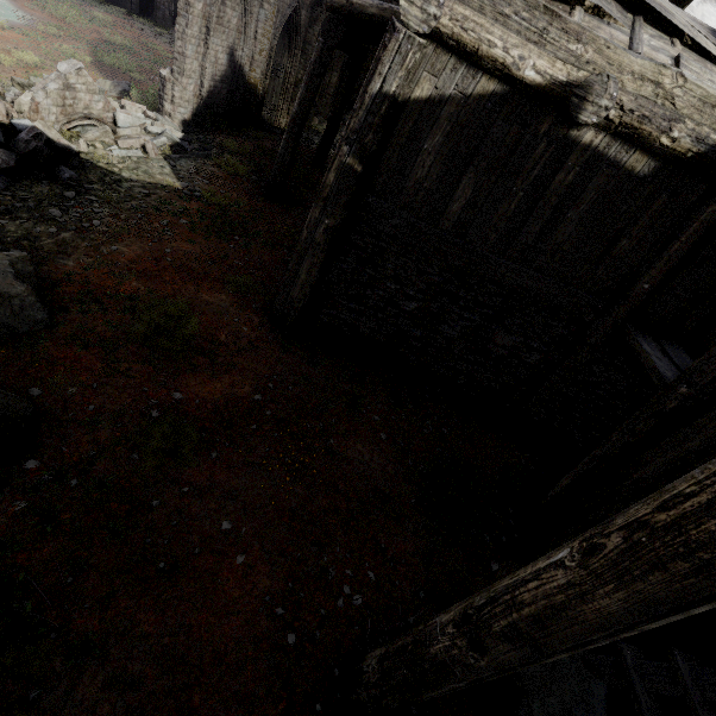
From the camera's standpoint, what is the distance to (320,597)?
4070 millimetres

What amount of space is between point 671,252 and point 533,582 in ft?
19.6

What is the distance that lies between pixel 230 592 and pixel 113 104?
497 inches

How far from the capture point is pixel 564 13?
485 centimetres

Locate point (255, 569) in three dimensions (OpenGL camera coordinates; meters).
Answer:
(-1.11, -2.27, -4.11)

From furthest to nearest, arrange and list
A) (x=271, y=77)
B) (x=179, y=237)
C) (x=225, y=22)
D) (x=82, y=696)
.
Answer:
1. (x=271, y=77)
2. (x=225, y=22)
3. (x=179, y=237)
4. (x=82, y=696)

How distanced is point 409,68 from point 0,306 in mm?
6210

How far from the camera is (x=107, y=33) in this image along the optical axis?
18693mm

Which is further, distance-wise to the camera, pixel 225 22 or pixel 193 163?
pixel 225 22

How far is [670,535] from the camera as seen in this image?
1.49 m

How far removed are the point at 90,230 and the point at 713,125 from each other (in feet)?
32.1

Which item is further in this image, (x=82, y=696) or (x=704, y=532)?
(x=82, y=696)

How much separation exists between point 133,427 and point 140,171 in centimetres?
728

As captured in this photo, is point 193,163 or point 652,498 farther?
point 193,163

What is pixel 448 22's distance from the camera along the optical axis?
15.6ft

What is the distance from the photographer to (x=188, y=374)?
5.67m

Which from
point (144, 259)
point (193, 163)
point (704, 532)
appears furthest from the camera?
point (193, 163)

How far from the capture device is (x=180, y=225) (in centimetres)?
824

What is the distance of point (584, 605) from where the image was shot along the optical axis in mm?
1757

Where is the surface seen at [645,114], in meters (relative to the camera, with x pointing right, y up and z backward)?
(3.72, 3.15, -4.90)

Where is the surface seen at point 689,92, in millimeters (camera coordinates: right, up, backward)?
(4209, 3385, -4811)

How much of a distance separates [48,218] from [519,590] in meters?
8.92

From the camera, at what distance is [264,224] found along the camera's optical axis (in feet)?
32.0
